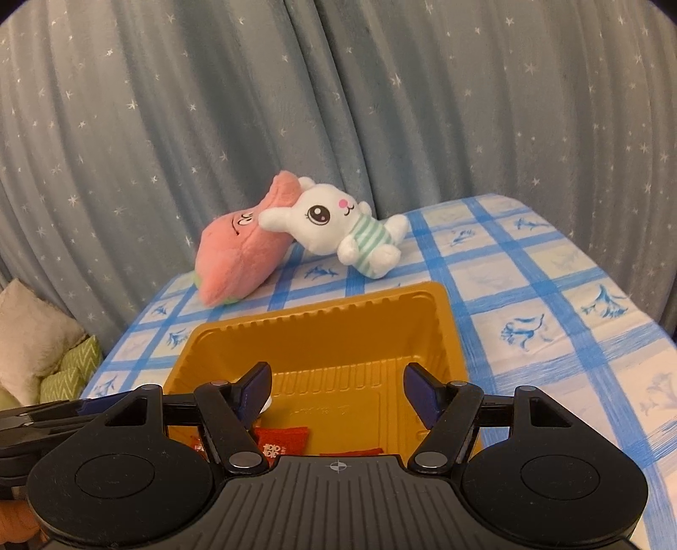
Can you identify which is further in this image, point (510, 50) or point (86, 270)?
point (86, 270)

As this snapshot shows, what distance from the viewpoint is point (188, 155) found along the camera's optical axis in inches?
23.50

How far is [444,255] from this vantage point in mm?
436

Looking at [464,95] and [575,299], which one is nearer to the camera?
[575,299]

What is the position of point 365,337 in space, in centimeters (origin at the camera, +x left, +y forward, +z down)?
(-2.6, 29.7, 4.3)

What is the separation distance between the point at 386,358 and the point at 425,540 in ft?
0.887

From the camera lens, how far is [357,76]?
50.8 cm

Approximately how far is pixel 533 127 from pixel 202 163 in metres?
0.734

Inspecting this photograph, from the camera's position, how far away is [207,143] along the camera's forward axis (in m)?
0.596

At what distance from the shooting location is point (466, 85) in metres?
0.505

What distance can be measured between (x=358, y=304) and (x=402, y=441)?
126 mm

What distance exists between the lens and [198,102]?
1.768 feet

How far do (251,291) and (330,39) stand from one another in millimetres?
511

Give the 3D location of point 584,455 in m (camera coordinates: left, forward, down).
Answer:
(-0.055, 0.047, 0.036)

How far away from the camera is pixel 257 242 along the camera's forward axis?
445 mm

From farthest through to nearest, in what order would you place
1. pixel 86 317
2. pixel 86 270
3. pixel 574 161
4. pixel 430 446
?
pixel 86 317, pixel 86 270, pixel 574 161, pixel 430 446

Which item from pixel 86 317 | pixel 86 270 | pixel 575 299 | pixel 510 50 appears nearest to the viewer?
pixel 575 299

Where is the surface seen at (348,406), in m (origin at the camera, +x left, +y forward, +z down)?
(-0.010, 0.275, 0.103)

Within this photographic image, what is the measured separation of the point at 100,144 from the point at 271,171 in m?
0.464

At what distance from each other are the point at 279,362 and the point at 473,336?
0.667ft

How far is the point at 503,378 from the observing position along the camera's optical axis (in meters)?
0.245

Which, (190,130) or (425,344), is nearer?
(425,344)

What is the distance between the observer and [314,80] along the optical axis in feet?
1.630
